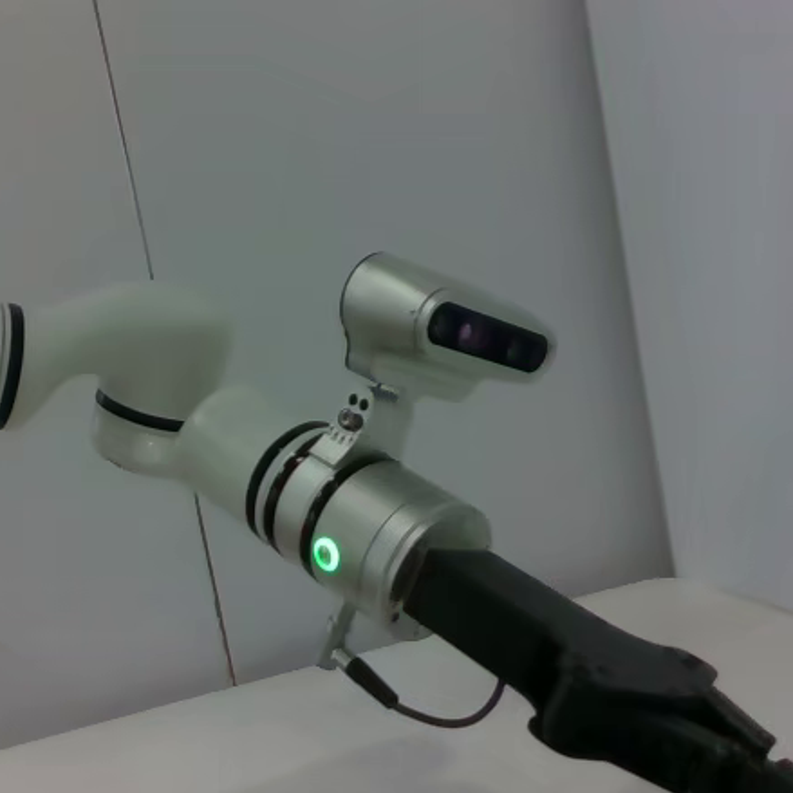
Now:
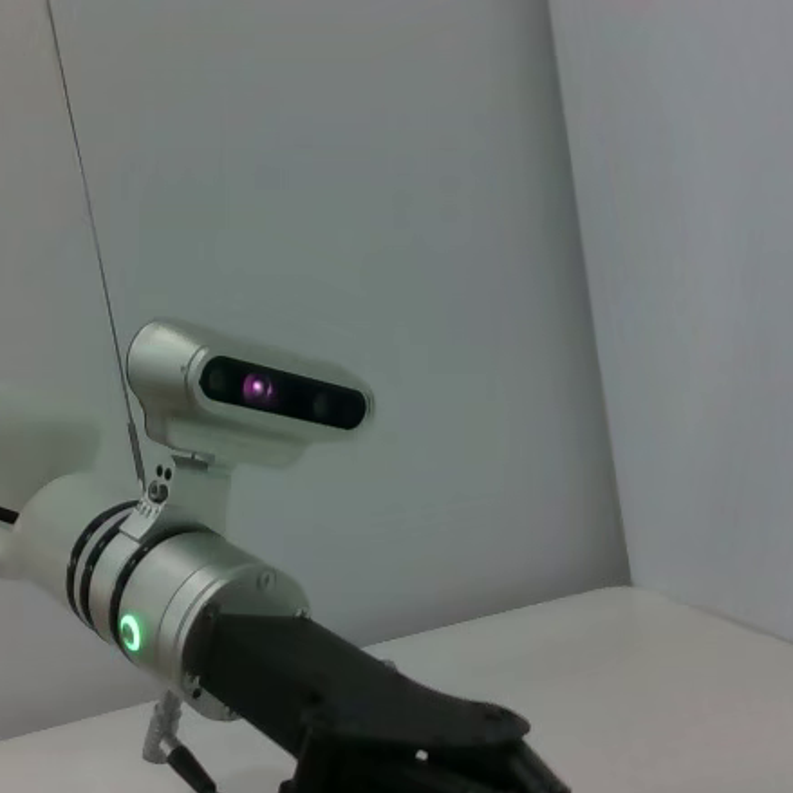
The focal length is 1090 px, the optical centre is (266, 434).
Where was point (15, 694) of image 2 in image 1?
[74, 689]
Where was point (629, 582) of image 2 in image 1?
[675, 574]
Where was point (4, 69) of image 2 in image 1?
[58, 82]
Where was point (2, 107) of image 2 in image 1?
[56, 119]
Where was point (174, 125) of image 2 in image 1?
[222, 133]
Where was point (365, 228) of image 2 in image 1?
[409, 229]
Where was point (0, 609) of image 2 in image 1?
[59, 606]
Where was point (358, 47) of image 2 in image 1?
[400, 53]
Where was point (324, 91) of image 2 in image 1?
[367, 96]
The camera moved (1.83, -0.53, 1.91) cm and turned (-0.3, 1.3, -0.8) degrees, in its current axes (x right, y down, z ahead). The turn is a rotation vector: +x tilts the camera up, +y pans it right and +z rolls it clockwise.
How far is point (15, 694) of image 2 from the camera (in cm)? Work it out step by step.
Match in image 1: (74, 689)
Lens distortion: small
Without the rotation = (74, 689) rotated by (0.3, -1.3, 0.8) degrees = (45, 681)
Shift in x = 45 − 15 = 30 px
Pixels from centre = 45 − 266 = -221 px
Depth = (focal length × move right − pixels from centre × move ahead) ÷ shift = (1090 × 1.83 − (-221) × 1.91) ÷ 30 = (1994.7 − (-422.11)) ÷ 30 = 2416.81 ÷ 30 = 80.6 cm
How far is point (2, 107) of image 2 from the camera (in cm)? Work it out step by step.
Match in image 1: (56, 119)
Lens distortion: small
Without the rotation = (56, 119) rotated by (0.3, -1.3, 0.8) degrees = (34, 108)
Shift in x = 34 − 2 = 32 px
Pixels from centre = 34 − 266 = -232 px
Depth = (focal length × move right − pixels from centre × move ahead) ÷ shift = (1090 × 1.83 − (-232) × 1.91) ÷ 32 = (1994.7 − (-443.12)) ÷ 32 = 2437.82 ÷ 32 = 76.2 cm
